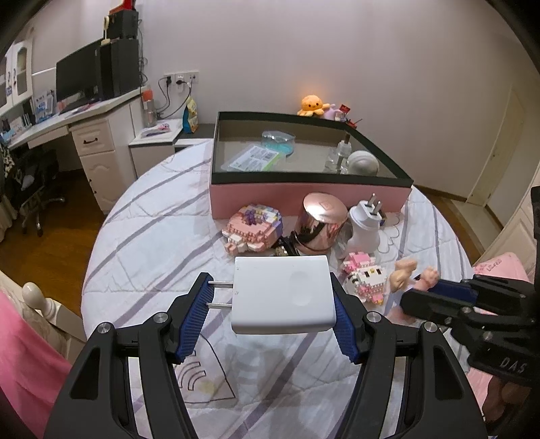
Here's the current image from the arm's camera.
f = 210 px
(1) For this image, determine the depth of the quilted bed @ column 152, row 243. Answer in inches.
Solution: Around 7.6 in.
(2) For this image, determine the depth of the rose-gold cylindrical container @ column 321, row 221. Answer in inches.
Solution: Around 7.1 in.
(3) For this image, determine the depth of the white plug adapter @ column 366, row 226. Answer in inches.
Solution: Around 7.5 in.
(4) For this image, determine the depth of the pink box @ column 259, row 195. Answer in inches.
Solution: Around 8.6 in.
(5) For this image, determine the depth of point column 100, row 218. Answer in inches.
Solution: Around 43.4 in.
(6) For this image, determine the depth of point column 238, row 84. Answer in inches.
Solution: Around 45.1 in.
